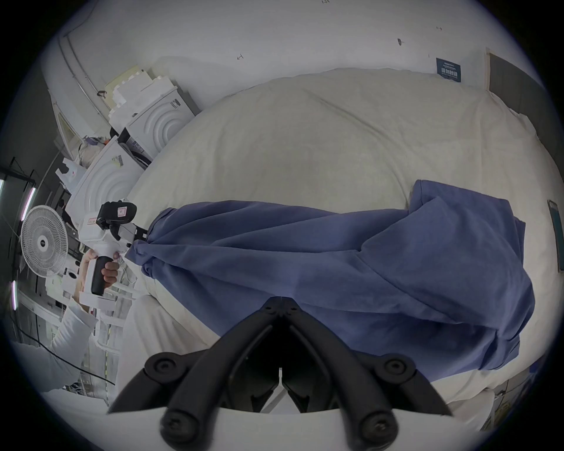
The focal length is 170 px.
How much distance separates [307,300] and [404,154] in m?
0.236

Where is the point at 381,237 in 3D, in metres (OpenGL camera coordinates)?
(0.084, -0.009, -0.125)

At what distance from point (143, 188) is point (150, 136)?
2.023 feet

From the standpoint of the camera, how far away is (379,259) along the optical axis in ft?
0.385

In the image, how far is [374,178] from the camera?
0.620 ft

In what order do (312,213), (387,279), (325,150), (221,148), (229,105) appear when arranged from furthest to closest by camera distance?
(229,105)
(221,148)
(325,150)
(312,213)
(387,279)

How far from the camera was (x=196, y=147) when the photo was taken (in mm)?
491

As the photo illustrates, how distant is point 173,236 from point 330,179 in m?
0.271

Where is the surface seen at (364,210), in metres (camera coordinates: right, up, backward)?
(0.094, 0.018, -0.175)

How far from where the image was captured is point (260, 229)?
0.185 metres

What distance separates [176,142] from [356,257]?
3.221ft

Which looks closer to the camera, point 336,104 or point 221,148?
point 336,104

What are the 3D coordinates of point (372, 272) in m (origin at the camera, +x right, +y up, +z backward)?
(0.071, -0.036, -0.116)

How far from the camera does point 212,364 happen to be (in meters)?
0.043

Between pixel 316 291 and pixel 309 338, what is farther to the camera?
pixel 316 291

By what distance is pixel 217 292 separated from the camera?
0.178m

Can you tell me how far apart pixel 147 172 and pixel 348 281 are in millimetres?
1057

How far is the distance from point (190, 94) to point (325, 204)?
1.672m

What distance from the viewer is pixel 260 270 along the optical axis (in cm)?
15.6

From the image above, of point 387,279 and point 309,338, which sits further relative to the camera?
point 387,279

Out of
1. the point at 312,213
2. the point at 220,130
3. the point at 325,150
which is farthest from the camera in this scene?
the point at 220,130

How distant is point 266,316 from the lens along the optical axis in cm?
7.8

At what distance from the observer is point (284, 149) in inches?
11.16
